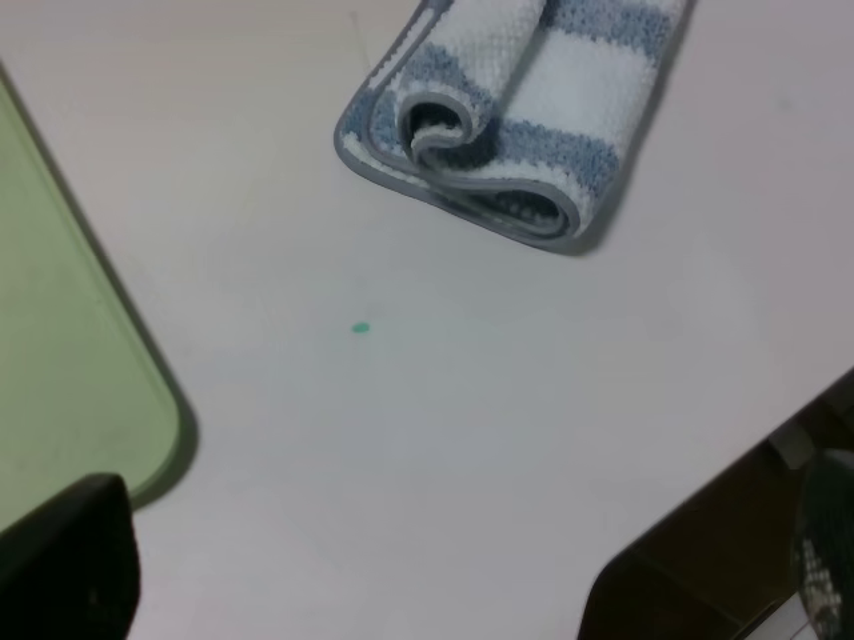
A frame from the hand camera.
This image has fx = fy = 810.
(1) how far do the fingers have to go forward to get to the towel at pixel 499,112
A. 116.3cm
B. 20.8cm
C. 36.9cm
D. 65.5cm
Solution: C
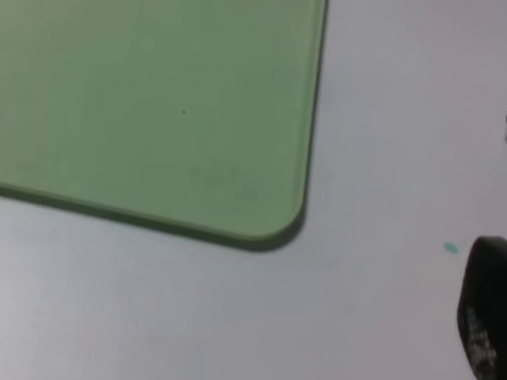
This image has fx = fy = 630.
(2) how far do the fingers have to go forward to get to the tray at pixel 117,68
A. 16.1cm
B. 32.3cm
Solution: B
